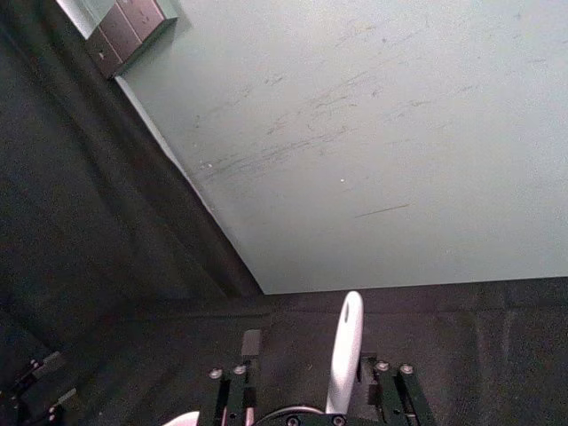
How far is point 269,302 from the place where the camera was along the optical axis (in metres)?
0.531

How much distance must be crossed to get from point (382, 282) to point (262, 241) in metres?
0.333

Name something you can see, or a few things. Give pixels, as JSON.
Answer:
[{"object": "spoon handle", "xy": [345, 354]}]

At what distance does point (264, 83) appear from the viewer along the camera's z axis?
0.701m

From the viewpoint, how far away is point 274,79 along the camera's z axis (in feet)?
2.250

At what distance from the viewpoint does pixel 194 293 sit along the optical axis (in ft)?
3.293

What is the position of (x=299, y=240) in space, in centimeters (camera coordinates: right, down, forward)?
(4.1, 6.8, 89.7)

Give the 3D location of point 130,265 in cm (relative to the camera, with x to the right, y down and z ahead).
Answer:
(-40.3, 13.8, 91.9)

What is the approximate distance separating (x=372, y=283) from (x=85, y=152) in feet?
2.540

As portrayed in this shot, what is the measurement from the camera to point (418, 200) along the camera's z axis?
689 millimetres

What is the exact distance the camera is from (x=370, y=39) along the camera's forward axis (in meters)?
0.571

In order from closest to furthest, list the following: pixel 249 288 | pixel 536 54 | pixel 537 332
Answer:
pixel 537 332 < pixel 536 54 < pixel 249 288

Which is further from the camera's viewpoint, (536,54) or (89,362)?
(89,362)

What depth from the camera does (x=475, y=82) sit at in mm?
538

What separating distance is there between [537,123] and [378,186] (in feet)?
0.917

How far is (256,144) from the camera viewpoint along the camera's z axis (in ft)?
2.602

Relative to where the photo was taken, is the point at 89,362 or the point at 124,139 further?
the point at 124,139

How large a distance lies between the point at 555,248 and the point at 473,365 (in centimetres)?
47.1
